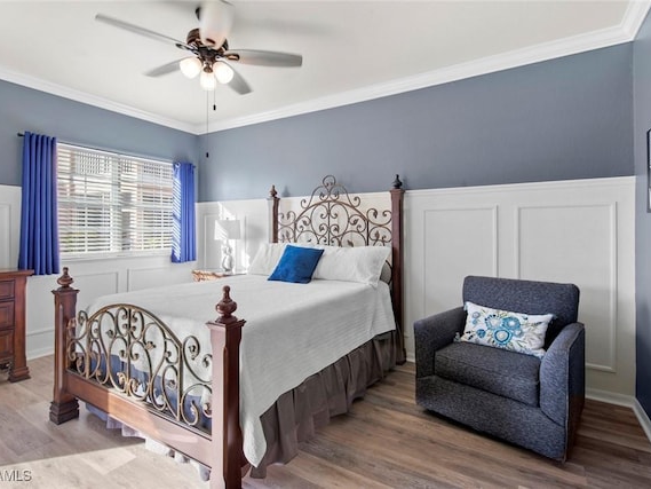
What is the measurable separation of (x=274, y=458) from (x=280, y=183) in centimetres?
314

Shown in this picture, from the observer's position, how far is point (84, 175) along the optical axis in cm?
400

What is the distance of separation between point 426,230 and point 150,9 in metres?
2.72

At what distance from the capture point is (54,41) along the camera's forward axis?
281 centimetres

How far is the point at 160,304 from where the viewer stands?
2230mm

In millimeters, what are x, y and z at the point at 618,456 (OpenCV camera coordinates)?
(1599, 1157, 2062)

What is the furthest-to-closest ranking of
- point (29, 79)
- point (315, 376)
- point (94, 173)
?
point (94, 173)
point (29, 79)
point (315, 376)

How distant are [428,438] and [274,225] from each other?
2824 millimetres

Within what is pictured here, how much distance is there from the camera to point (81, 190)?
13.1 ft

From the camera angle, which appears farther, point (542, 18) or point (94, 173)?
point (94, 173)

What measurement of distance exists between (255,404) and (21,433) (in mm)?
1660

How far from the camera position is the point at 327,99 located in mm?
4041

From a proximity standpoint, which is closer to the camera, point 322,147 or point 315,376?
point 315,376

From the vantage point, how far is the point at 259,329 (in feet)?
6.14

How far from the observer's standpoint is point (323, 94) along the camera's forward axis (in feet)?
13.0

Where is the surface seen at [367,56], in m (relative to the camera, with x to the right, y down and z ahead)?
(0.35, -1.56, 3.10)

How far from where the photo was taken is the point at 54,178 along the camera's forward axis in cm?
364

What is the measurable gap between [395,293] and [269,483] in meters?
2.06

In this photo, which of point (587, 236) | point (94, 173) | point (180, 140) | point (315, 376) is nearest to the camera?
point (315, 376)

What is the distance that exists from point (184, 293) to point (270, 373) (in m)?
1.04

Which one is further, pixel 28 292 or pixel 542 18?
pixel 28 292

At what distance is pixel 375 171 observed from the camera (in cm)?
379

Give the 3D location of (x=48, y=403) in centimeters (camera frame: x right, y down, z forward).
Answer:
(-200, 115, 264)
